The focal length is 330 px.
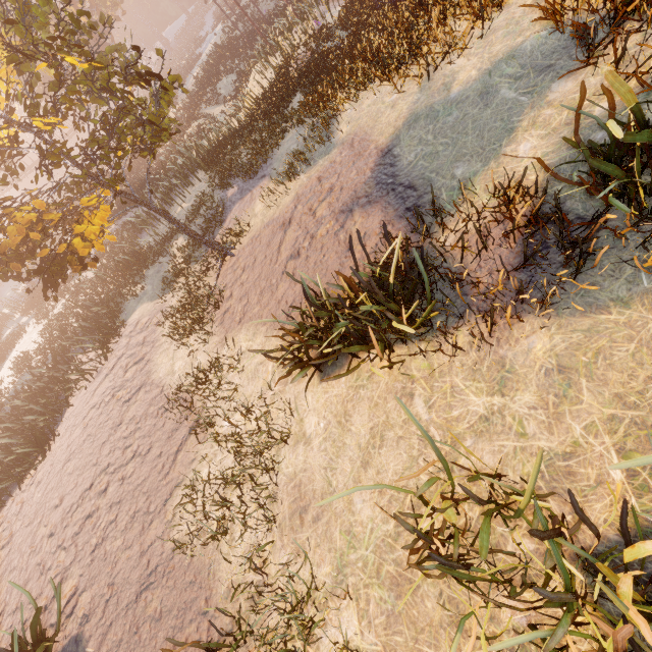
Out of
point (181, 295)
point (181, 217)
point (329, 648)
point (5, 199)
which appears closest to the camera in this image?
point (329, 648)

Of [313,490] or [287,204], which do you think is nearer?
[313,490]

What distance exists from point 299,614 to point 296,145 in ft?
34.3

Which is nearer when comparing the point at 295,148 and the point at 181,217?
the point at 295,148

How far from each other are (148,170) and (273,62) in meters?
15.1

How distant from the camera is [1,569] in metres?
7.36

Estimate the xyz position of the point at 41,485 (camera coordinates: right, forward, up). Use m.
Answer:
(-7.34, 8.40, -4.11)

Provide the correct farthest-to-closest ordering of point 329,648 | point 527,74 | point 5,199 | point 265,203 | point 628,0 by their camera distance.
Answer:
point 265,203, point 5,199, point 527,74, point 628,0, point 329,648

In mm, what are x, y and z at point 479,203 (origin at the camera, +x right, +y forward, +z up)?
(2164, 4602, 1733)

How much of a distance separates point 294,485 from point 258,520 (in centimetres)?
65

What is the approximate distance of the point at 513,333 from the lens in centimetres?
362

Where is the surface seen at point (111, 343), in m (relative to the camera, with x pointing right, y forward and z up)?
(-7.25, 11.02, -0.60)

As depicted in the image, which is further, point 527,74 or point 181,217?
point 181,217

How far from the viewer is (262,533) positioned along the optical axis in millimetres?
4609

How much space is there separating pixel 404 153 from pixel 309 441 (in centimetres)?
543

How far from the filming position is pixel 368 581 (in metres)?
3.53

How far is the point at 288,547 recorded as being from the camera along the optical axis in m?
4.27

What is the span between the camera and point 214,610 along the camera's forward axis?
14.2 ft

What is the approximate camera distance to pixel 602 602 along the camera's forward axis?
8.04 ft

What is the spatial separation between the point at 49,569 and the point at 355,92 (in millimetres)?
12239

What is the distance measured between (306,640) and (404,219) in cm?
571

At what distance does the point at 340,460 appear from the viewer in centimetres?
441

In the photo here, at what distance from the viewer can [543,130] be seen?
438 centimetres
